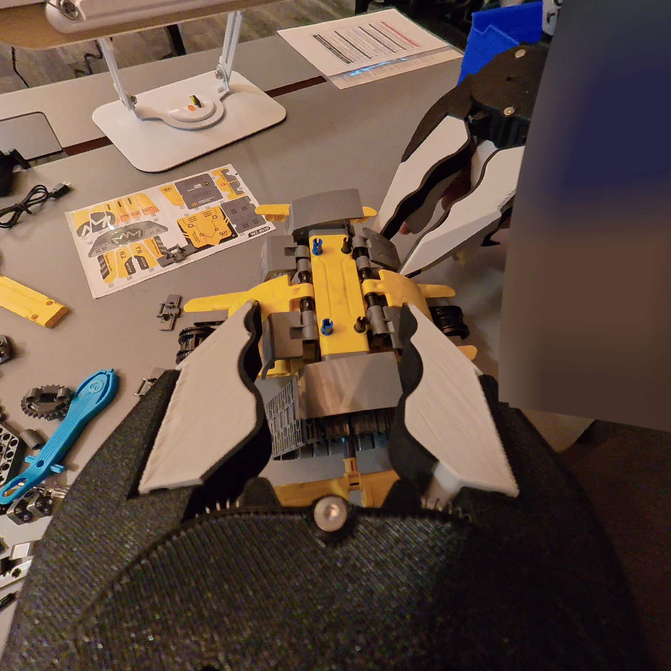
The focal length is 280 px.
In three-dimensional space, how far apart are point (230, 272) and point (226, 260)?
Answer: 0.6 in
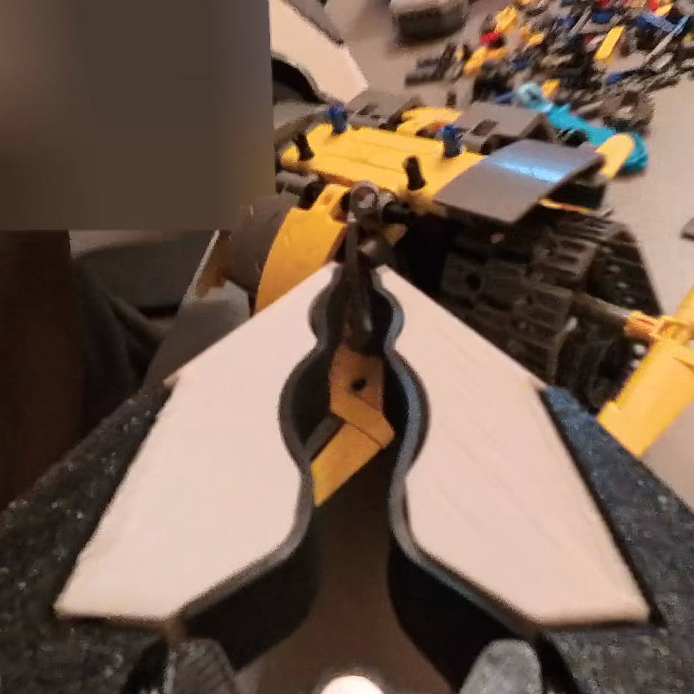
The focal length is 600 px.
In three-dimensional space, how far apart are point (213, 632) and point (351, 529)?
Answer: 7.3 in
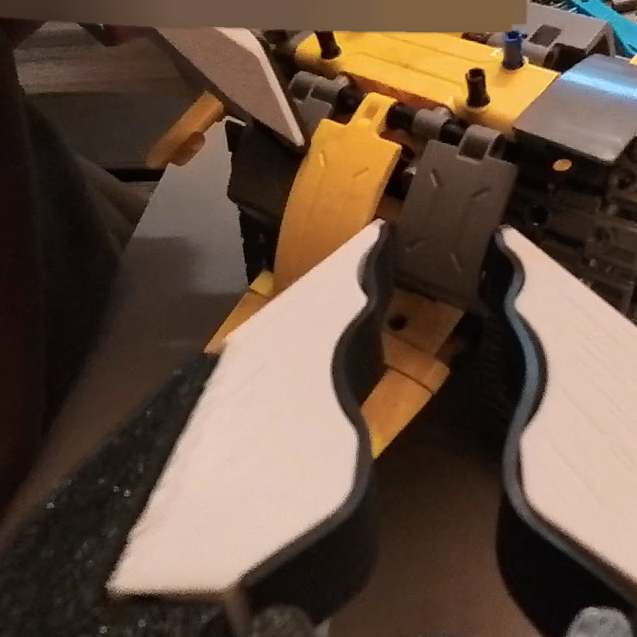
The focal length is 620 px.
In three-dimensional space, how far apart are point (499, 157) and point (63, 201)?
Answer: 8.9 in
